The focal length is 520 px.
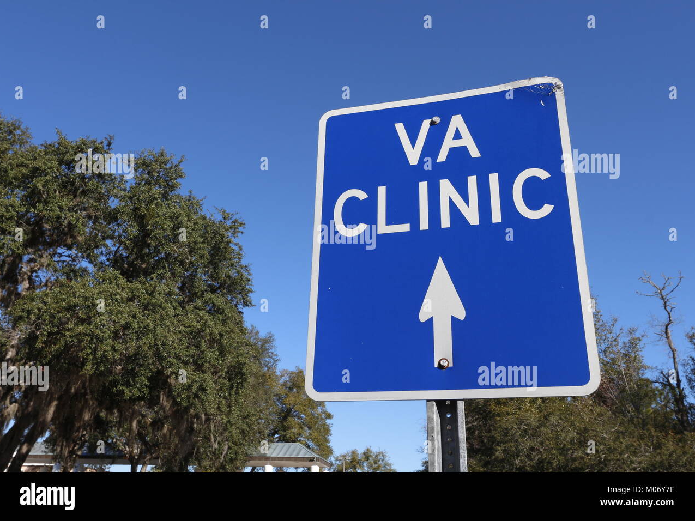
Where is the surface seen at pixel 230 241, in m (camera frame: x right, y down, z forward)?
(-5.04, -0.84, 22.57)

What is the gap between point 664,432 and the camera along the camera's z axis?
24461mm

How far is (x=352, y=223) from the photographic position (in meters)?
1.78

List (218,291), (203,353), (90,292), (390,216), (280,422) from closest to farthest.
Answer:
(390,216)
(90,292)
(203,353)
(218,291)
(280,422)

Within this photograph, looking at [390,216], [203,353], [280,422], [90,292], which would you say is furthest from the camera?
[280,422]

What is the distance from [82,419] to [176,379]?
4.62m

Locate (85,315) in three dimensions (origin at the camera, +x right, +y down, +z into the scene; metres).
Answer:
(-7.78, 1.62, 15.48)

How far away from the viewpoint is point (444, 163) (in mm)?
1741

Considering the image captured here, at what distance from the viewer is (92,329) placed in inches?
598

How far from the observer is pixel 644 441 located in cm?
2247

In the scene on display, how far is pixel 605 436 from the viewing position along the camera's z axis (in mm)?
22456

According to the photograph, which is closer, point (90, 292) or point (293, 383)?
point (90, 292)

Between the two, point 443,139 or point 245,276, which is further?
point 245,276

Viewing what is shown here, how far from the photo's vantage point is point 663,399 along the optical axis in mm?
27824

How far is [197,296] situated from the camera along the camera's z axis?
20600mm

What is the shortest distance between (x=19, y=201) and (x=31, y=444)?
8696 mm

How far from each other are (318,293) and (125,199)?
19.2 m

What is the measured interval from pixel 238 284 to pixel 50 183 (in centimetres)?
822

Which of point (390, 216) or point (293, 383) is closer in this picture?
point (390, 216)

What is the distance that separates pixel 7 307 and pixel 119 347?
5.33 meters

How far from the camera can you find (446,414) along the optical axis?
4.71 ft

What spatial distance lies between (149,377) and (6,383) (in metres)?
4.19
